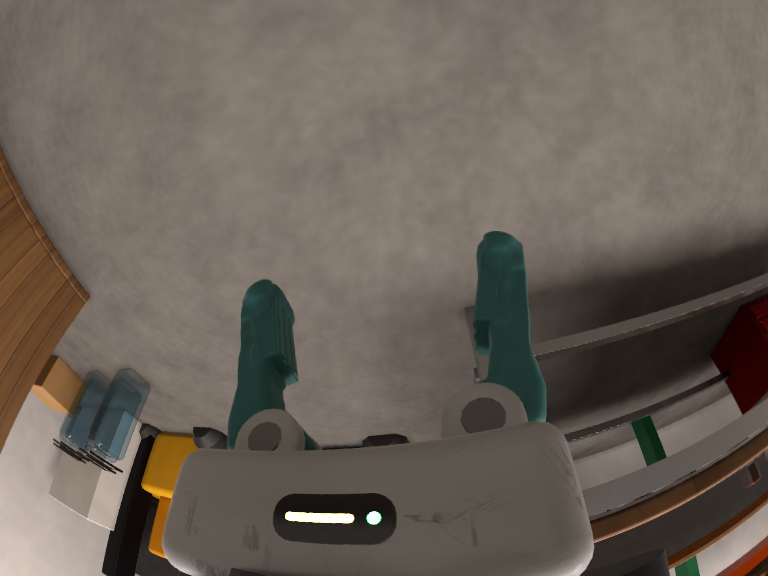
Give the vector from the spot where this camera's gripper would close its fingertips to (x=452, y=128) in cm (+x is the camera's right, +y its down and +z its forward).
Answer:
(18.1, -41.4, 65.6)

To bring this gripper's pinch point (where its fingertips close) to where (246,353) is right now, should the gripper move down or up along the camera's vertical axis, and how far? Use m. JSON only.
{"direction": "down", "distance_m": 0.025}

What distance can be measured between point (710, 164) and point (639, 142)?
1.425 feet

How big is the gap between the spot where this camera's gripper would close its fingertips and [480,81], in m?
0.806

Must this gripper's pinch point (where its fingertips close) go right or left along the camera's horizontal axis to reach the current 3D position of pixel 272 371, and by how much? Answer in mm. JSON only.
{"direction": "left", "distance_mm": 32}

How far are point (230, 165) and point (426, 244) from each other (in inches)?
25.30

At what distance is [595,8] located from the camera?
509mm

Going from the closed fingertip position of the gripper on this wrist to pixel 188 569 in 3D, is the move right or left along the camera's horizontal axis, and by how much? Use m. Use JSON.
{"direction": "left", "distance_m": 0.031}

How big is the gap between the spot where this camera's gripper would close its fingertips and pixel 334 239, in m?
0.907

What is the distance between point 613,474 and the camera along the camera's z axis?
7.804 feet

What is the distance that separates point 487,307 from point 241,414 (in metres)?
0.073

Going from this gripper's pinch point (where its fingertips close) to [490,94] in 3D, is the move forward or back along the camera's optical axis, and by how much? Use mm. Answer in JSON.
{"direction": "forward", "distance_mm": 589}

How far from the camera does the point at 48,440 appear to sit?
1.707 metres

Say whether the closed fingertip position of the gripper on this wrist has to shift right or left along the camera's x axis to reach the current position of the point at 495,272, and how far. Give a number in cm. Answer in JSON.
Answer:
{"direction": "right", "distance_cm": 3.6}

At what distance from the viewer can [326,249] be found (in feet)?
3.376

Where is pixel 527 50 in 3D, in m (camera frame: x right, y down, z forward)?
(0.363, -0.601, 0.624)

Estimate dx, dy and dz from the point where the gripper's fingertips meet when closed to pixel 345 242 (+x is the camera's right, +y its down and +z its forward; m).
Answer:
(-0.118, -0.138, 0.890)

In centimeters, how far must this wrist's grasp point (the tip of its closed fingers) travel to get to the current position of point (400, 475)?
8.6

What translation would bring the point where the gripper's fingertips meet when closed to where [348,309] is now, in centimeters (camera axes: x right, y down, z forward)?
(-12.8, 8.3, 107.9)

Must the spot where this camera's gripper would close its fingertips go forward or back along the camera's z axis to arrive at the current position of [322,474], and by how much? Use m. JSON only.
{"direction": "back", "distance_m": 0.078}
